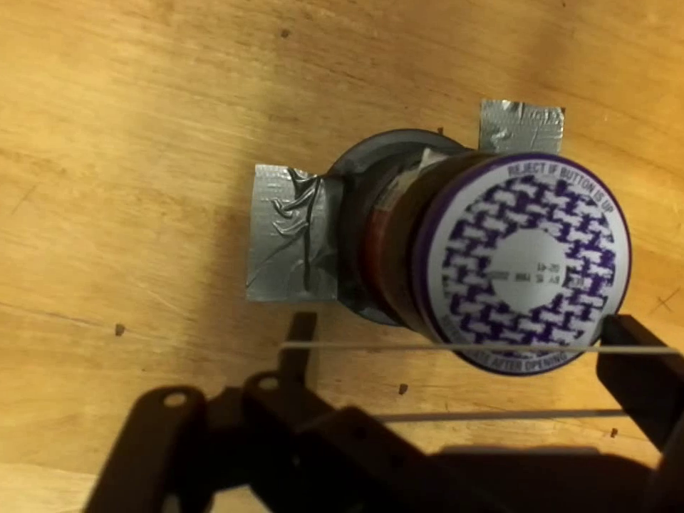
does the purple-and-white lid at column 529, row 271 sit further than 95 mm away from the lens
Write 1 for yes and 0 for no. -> 1
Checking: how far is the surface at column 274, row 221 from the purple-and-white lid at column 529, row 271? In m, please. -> 0.152 m
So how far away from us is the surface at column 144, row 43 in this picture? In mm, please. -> 248 mm
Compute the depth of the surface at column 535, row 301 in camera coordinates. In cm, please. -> 14.4 cm
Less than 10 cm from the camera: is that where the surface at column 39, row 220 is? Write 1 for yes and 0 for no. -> 0
